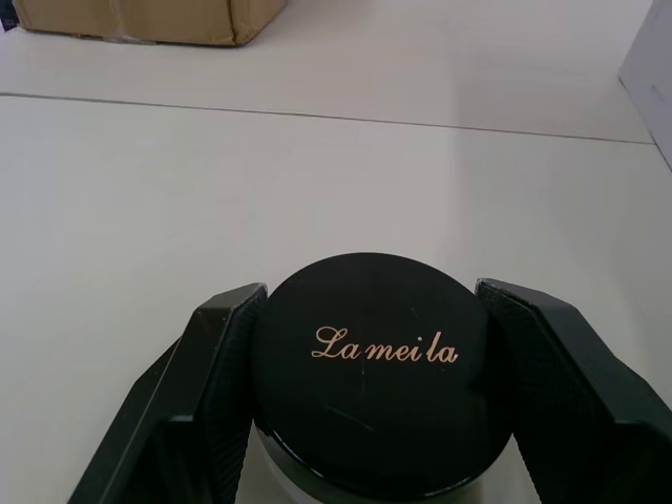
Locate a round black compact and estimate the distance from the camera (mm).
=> (376, 368), 73 millimetres
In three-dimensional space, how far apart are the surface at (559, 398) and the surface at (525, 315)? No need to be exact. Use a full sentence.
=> The real-world distance between the surface at (559, 398) and the surface at (525, 315) is approximately 15 millimetres.
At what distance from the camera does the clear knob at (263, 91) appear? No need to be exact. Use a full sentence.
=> I don't see any clear knob in this image.
